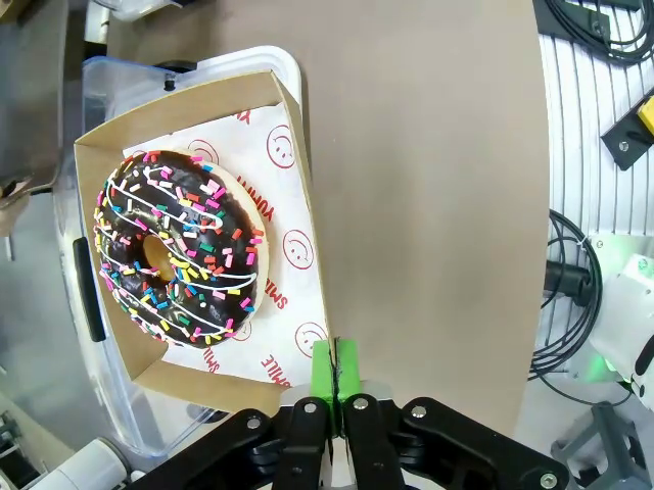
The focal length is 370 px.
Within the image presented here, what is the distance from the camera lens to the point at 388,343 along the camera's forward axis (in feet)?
1.346

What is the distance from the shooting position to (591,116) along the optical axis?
1.324 ft

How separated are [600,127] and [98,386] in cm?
71.3

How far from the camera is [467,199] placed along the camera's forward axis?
1.155 feet

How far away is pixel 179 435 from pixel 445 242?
0.388 m

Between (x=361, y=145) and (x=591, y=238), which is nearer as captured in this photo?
(x=361, y=145)

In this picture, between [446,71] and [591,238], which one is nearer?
[446,71]

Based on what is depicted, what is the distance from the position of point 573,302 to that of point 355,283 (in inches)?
12.57

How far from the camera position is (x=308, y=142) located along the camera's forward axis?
1.279 ft

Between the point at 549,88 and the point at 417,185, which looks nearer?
the point at 417,185

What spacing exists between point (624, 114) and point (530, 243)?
0.284 m

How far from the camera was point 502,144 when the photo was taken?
1.080 ft

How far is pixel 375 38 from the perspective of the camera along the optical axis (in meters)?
0.343

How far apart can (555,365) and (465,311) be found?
217 mm

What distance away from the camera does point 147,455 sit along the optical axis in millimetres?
347

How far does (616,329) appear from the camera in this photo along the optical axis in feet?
1.205

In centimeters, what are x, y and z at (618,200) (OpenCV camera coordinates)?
(42.1, -7.2, 41.2)

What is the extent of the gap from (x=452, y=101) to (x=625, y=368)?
375 mm

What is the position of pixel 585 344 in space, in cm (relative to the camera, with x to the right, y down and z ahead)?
(37.9, 13.8, 43.7)

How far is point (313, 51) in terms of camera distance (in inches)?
14.41

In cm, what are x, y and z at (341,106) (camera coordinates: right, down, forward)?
(1.6, -15.1, 37.0)
